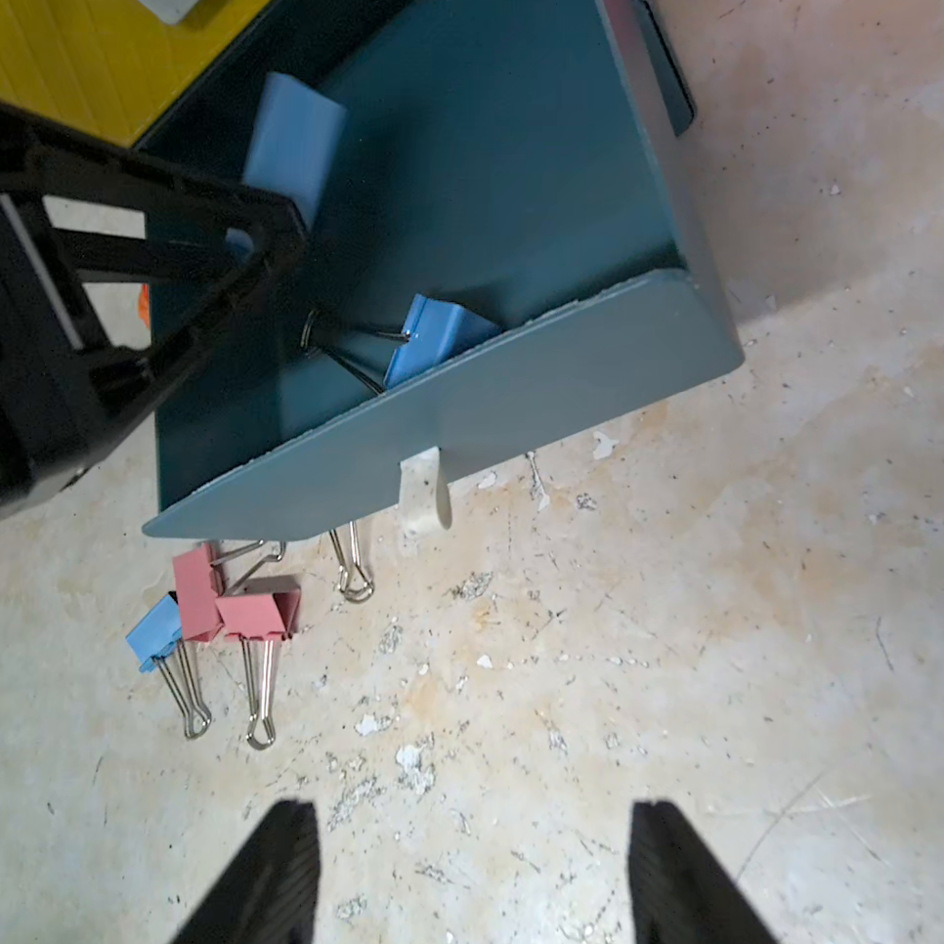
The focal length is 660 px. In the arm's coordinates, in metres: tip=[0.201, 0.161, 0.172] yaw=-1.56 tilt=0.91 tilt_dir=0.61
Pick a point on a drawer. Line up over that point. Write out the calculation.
Drawer: pixel (506, 198)
Going straight down, the gripper lands at: (746, 726)
Error right in the picture ≈ -0.036 m
Error up in the picture ≈ 0.153 m
Picture right, in the arm's axes = (cos(yaw), sin(yaw)) = (cos(-1.56), sin(-1.56)) = (0.011, -1.000)
Picture up, in the arm's axes = (-sin(yaw), cos(yaw)) = (1.000, 0.011)
Move = error right × picture right + error up × picture up = -0.036 × (0.011, -1.000) + 0.153 × (1.000, 0.011) = (0.153, 0.038) m
New position = tip + move = (0.201, 0.161) + (0.153, 0.038) = (0.354, 0.199) m
Length of the move = √(0.153² + 0.038²) = 0.158 m
Lined up before the move (within 0.02 m)? 0.158 ≥ 0.02, so no
